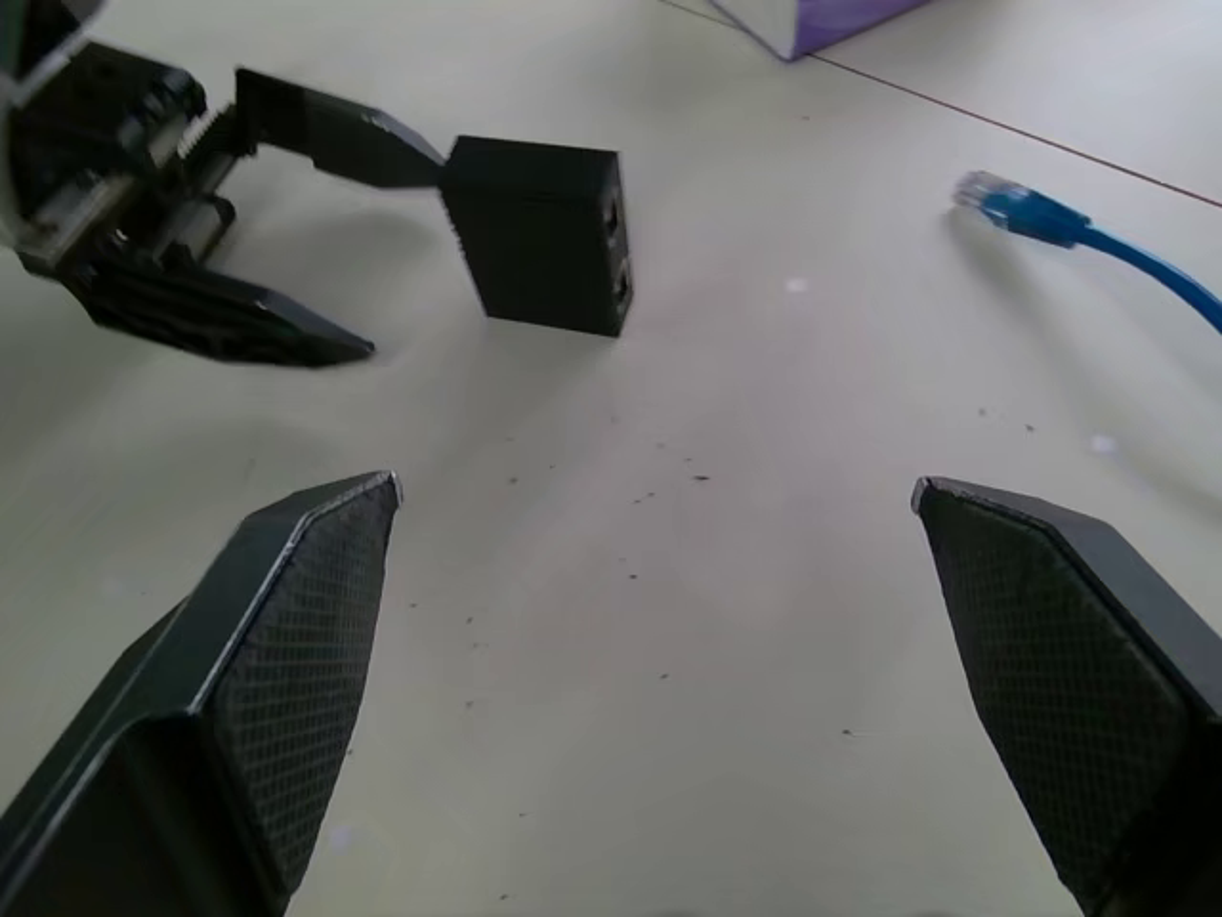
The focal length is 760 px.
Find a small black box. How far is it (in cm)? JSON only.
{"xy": [537, 211], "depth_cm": 19.6}
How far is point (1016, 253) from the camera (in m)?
0.218
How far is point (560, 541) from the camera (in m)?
0.190
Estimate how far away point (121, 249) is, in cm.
20.6
